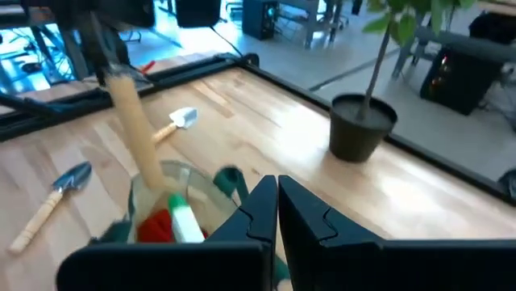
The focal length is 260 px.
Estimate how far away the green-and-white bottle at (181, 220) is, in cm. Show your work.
Physical size ≈ 1.8 cm
Edge pixels: (171, 225), (193, 215)
Apparent size = √((193 − 171)² + (225 − 215)²) = 24 px
Distance = focal length × physical size ÷ apparent size = 260 × 1.8 ÷ 24 = 19.5 cm
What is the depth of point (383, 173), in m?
0.49
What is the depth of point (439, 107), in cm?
250.1
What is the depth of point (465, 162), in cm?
189.5
